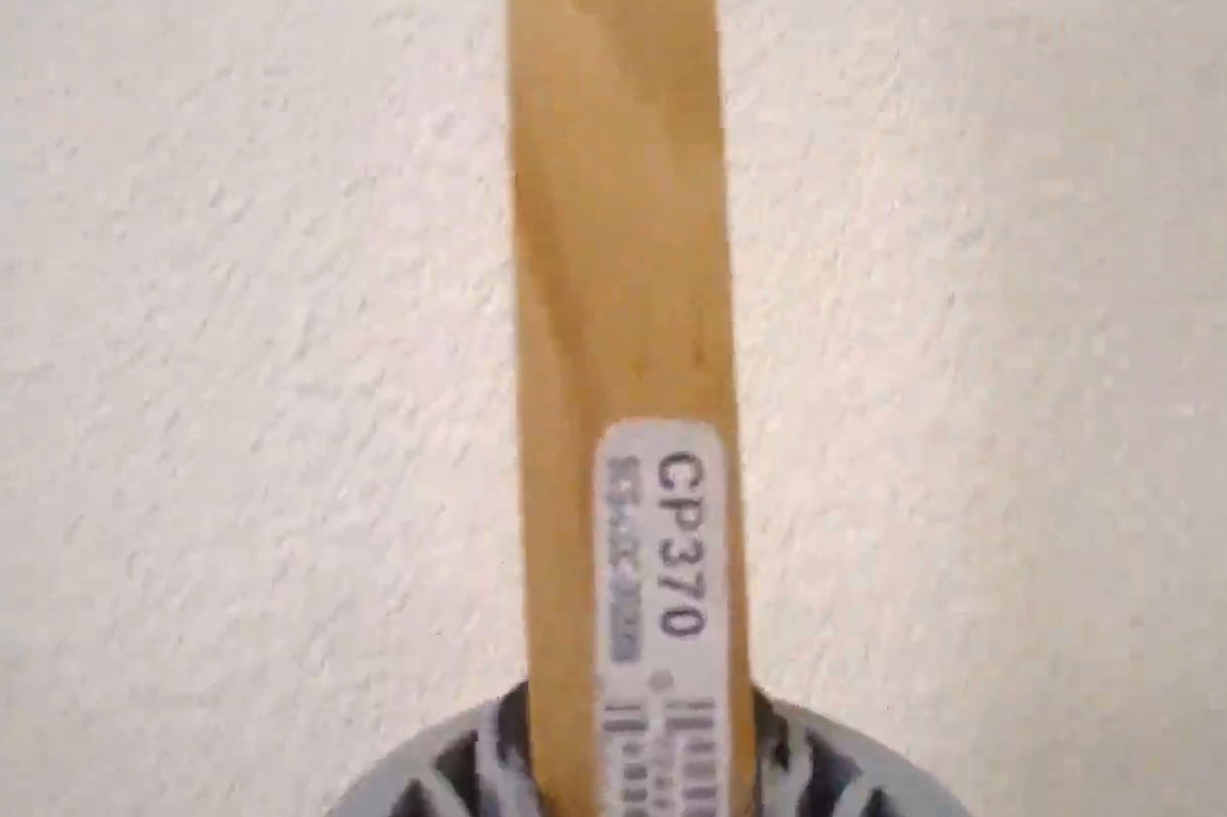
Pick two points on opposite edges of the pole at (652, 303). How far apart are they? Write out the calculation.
Real size ≈ 1.9 cm
Edge pixels: (514, 310), (732, 299)
Size in the image = √((732 - 514)² + (310 - 299)²) = 218 px
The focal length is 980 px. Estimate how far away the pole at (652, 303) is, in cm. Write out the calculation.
Distance = focal length × real size / size in the image = 980 × 1.9 / 218 = 8.5 cm
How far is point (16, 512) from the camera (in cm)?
22.2
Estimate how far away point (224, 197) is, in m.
0.237
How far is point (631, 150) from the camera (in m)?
0.084
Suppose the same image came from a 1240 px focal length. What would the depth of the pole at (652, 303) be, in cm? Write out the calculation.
Distance = focal length × real size / size in the image = 1240 × 1.9 / 218 = 10.8 cm
